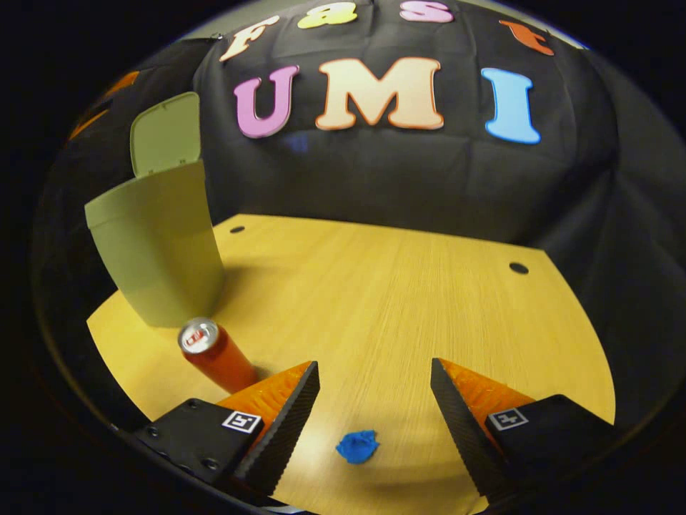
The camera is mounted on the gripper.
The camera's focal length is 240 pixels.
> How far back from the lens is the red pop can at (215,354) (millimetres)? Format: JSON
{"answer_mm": 180}
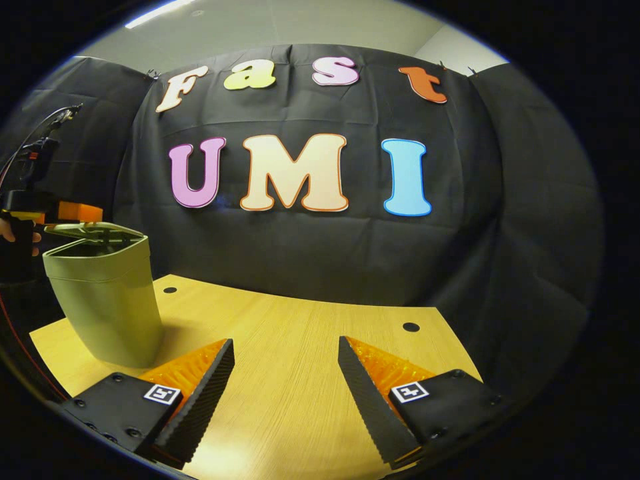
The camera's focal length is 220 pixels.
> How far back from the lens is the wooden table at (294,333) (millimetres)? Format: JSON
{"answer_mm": 477}
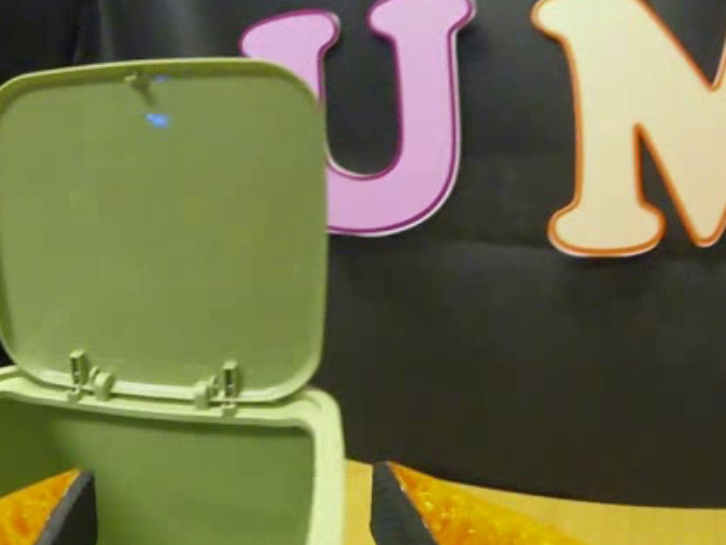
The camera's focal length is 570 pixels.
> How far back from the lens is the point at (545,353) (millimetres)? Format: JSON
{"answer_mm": 562}
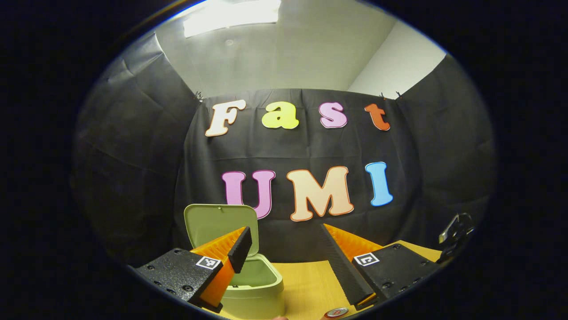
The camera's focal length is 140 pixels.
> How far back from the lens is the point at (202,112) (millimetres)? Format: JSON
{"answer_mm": 852}
